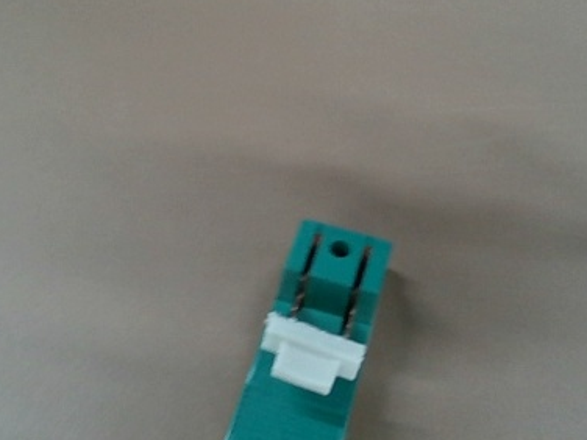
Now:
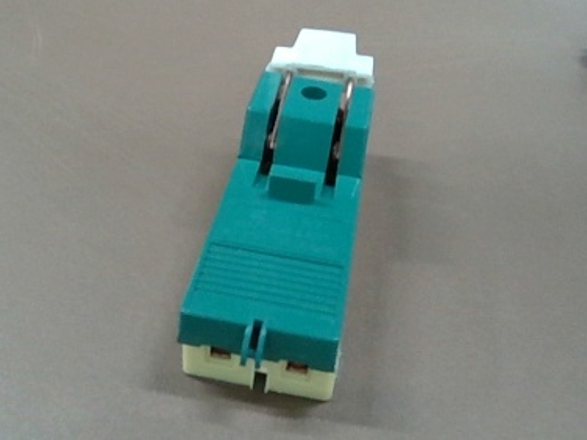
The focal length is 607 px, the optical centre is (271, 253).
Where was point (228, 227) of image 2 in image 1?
[262, 369]
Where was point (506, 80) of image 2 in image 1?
[537, 162]
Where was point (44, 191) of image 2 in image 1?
[125, 284]
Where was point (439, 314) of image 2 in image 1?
[424, 427]
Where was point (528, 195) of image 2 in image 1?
[525, 306]
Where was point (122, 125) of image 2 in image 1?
[187, 213]
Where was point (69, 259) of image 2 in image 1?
[144, 356]
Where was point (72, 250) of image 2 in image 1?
[146, 347]
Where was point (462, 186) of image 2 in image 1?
[469, 293]
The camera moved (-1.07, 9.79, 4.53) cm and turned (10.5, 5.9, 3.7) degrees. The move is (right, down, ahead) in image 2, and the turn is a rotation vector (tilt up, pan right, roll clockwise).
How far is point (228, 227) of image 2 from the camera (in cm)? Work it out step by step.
Same point in image 1: (262, 369)
Lens distortion: small
Corrected for the turn = (262, 369) rotated by (-10.5, -5.9, -3.7) degrees = (209, 494)
Shift in y = 494 - 227 = 267 px
Pixels from centre = 494 - 253 = 241 px
Depth = (focal length * move down - pixels from centre * move ahead) / shift = (607 * 9.79 - 241 * 4.53) / 267 = (5942.53 - 1091.73) / 267 = 4850.8 / 267 = 18.2 cm
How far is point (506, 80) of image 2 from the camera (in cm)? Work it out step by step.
Same point in image 1: (537, 162)
Lens distortion: small
Corrected for the turn = (537, 162) rotated by (-10.5, -5.9, -3.7) degrees = (460, 261)
Shift in y = 261 - 80 = 181 px
Pixels from centre = 261 - 253 = 8 px
Depth = (focal length * move down - pixels from centre * move ahead) / shift = (607 * 9.79 - 8 * 4.53) / 181 = (5942.53 - 36.24) / 181 = 5906.29 / 181 = 32.6 cm
